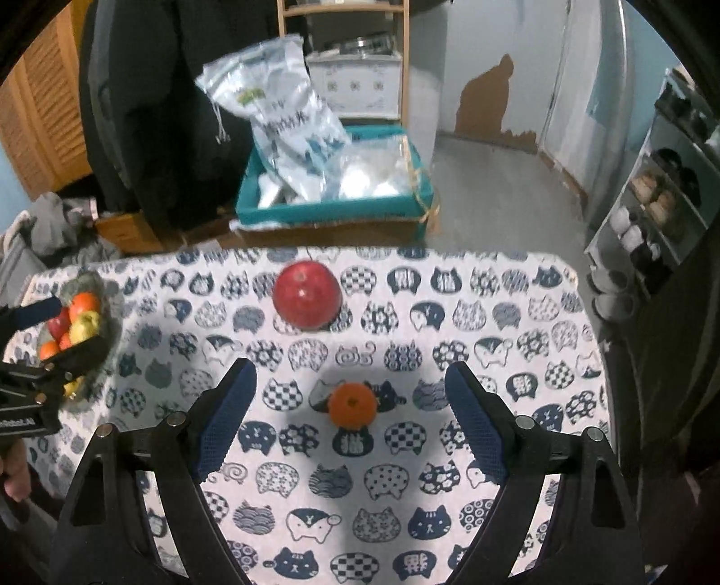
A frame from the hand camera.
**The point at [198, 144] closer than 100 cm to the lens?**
yes

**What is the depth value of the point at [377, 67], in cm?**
47.9 cm

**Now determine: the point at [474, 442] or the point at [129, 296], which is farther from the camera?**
the point at [129, 296]

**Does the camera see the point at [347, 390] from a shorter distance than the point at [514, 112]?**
yes

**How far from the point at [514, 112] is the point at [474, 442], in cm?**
176.2 cm

